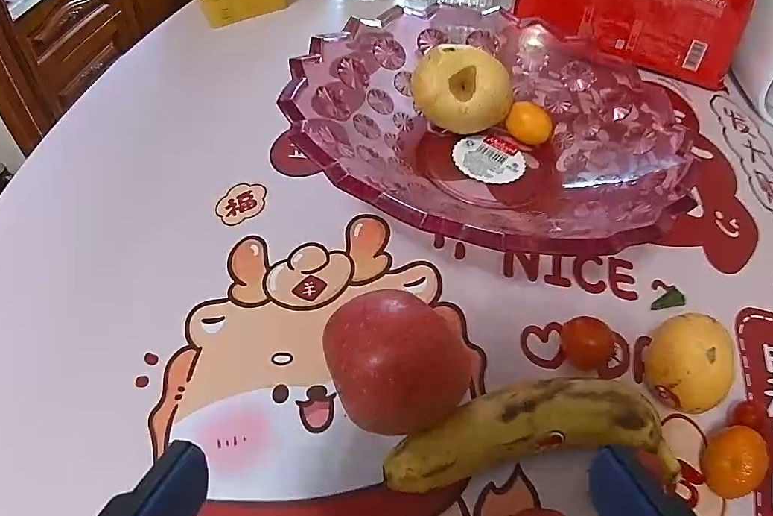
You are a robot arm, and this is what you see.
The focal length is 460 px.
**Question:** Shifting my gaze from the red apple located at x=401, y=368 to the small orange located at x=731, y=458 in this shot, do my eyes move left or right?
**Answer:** right

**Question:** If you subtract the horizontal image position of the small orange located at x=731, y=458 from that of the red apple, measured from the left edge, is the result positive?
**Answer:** no

